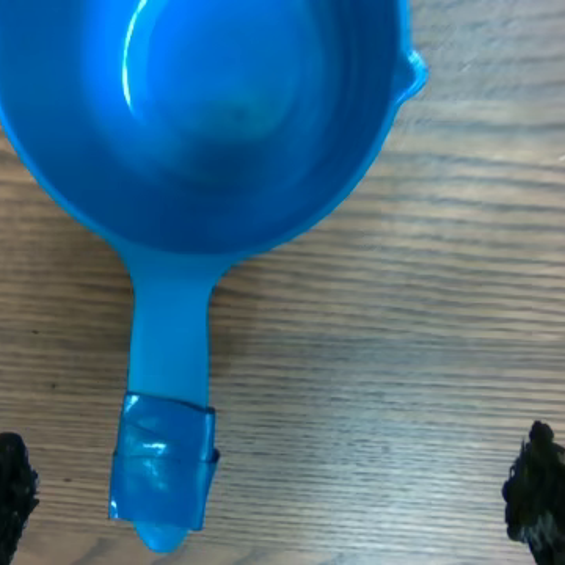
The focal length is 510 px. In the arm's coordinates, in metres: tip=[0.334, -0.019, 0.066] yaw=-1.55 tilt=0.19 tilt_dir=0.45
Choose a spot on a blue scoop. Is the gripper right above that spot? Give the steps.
Blue scoop: at (195, 112)
Going straight down, the gripper lands at: (299, 324)
Error right in the image ≈ -0.031 m
Error up in the image ≈ 0.065 m
Image right, in the arm's axes = (cos(yaw), sin(yaw)) = (cos(-1.55), sin(-1.55)) = (0.021, -1.000)
Image up, in the arm's axes = (-sin(yaw), cos(yaw)) = (1.000, 0.021)
Move = error right · image right + error up · image up = -0.031 · (0.021, -1.000) + 0.065 · (1.000, 0.021) = (0.064, 0.032) m
Goal = tip + move = (0.334, -0.019) + (0.064, 0.032) = (0.398, 0.013) m
Distance to move = √(0.064² + 0.032²) = 0.072 m
Lined up (within 0.02 m)? 0.072 ≥ 0.02, so no
